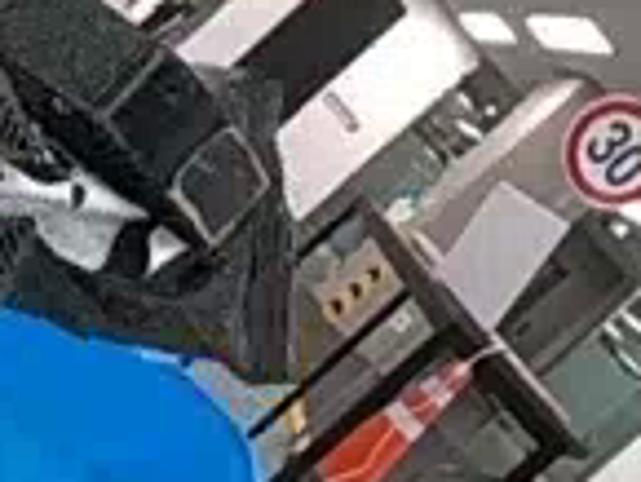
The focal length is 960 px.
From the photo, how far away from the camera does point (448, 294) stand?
183.1 cm

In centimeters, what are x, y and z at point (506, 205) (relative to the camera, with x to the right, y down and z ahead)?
(35.7, -7.0, 184.0)

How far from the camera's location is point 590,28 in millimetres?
5404

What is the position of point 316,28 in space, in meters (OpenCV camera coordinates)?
(-0.032, -1.658, 7.398)

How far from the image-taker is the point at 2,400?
558 millimetres

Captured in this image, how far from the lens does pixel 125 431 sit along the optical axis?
58.9 cm

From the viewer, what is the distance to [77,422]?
0.579 metres

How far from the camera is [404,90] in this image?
7.531m

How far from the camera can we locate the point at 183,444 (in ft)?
1.948

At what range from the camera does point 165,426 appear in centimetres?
59.1

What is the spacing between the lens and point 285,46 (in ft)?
24.228
